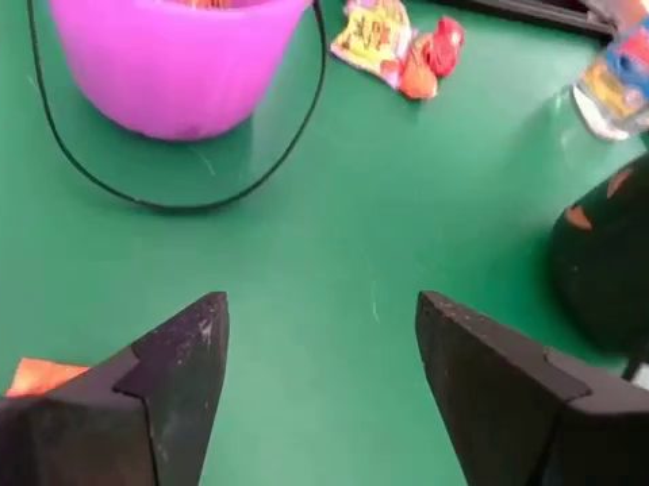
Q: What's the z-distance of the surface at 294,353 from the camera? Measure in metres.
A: 0.292 metres.
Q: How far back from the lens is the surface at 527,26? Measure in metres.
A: 0.591 metres.
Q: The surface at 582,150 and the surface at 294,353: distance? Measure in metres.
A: 0.410 metres.
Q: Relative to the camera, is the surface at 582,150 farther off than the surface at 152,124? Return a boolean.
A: True
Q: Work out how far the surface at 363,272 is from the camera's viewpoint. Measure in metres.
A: 0.338 metres.
